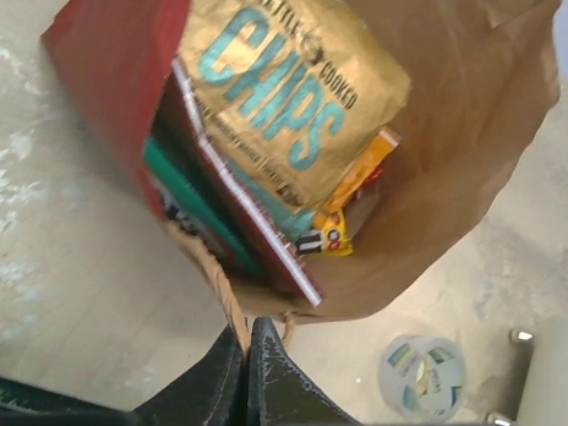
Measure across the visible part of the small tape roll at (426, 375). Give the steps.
Actual size ≈ 10.4 cm
Opposite edges: (378, 378), (465, 378)
Size in the image = 465 - 378 = 87 px
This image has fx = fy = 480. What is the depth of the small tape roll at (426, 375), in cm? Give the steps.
Distance = focal length · actual size / size in the image = 480 · 10.4 / 87 = 57.4 cm
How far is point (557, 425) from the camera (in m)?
0.555
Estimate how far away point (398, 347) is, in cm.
54.4
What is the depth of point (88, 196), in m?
0.390
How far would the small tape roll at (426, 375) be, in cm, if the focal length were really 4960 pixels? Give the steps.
Distance = focal length · actual size / size in the image = 4960 · 10.4 / 87 = 592.9 cm
